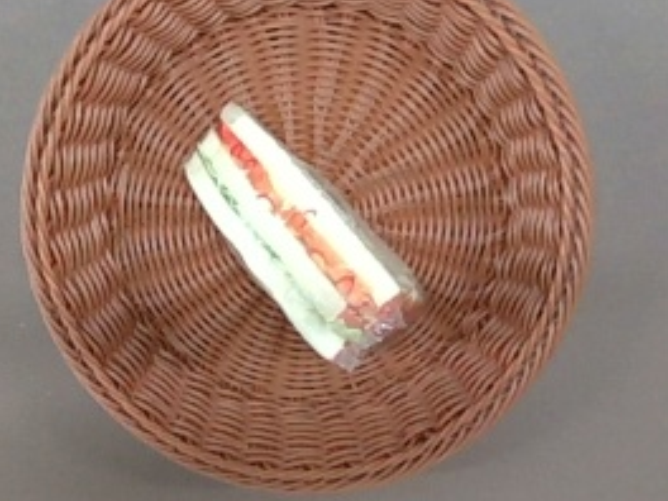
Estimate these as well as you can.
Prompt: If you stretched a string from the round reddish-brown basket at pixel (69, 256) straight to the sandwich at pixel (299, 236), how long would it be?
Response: roughly 5.4 in

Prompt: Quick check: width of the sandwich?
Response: roughly 2.1 in

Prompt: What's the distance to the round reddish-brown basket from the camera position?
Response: roughly 20.6 in

